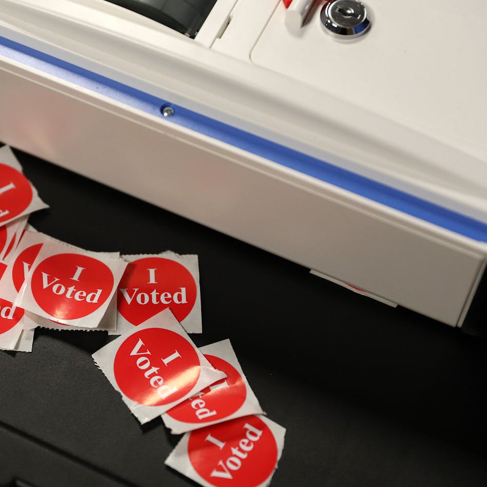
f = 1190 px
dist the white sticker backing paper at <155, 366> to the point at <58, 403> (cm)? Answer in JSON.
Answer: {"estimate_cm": 3.9}
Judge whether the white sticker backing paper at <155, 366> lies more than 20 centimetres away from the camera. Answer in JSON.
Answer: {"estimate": true}
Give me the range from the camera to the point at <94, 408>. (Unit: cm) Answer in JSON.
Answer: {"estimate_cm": 44.6}
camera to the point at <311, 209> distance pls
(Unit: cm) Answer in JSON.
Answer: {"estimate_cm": 43.0}
